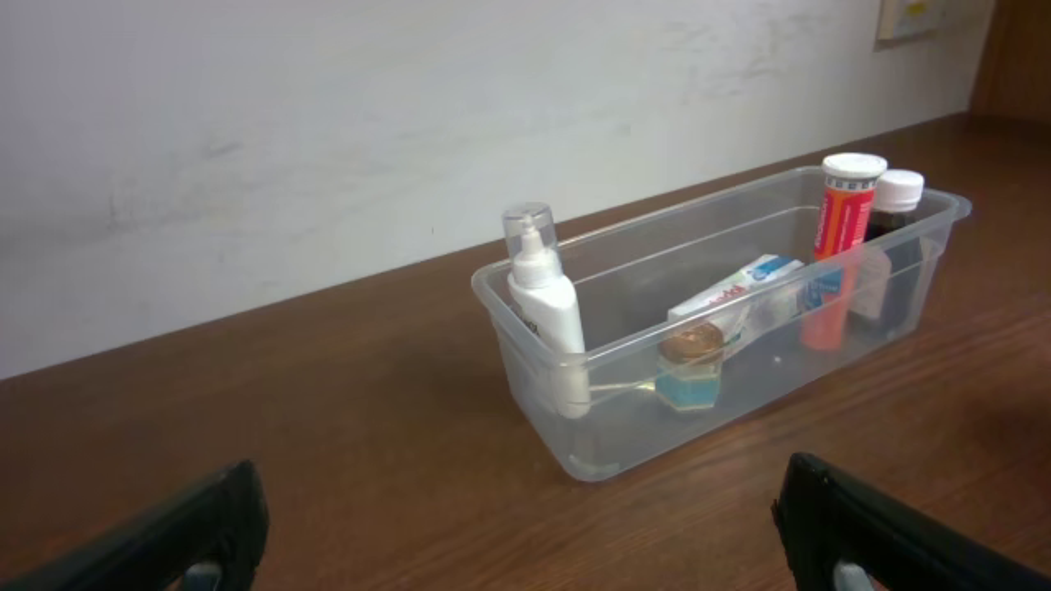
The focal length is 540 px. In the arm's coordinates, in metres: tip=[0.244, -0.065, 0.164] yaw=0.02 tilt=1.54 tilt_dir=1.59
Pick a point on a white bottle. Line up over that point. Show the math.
White bottle: at (537, 281)
Spot straight below the gripper: below the picture
Error right in the picture ≈ -0.002 m
Error up in the picture ≈ 0.217 m
Picture right, in the arm's axes = (cos(yaw), sin(yaw)) = (cos(0.02), sin(0.02)) = (1.000, 0.020)
Picture up, in the arm's axes = (-sin(yaw), cos(yaw)) = (-0.020, 1.000)
Move = error right × picture right + error up × picture up = -0.002 × (1.000, 0.020) + 0.217 × (-0.020, 1.000) = (-0.006, 0.217) m
Goal = tip + move = (0.244, -0.065) + (-0.006, 0.217) = (0.238, 0.152) m
Length of the move = √((-0.006)² + 0.217²) = 0.217 m
Lined up to begin with (within 0.02 m)? 0.217 ≥ 0.02, so no
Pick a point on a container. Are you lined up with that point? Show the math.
Container: at (647, 261)
Spot straight below the gripper: below the picture
Error right in the picture ≈ 0.081 m
Error up in the picture ≈ 0.308 m
Picture right, in the arm's axes = (cos(yaw), sin(yaw)) = (cos(0.02), sin(0.02)) = (1.000, 0.020)
Picture up, in the arm's axes = (-sin(yaw), cos(yaw)) = (-0.020, 1.000)
Move = error right × picture right + error up × picture up = 0.081 × (1.000, 0.020) + 0.308 × (-0.020, 1.000) = (0.075, 0.310) m
Goal = tip + move = (0.244, -0.065) + (0.075, 0.310) = (0.319, 0.245) m
Length of the move = √(0.075² + 0.310²) = 0.319 m
Lined up (within 0.02 m)? 0.319 ≥ 0.02, so no
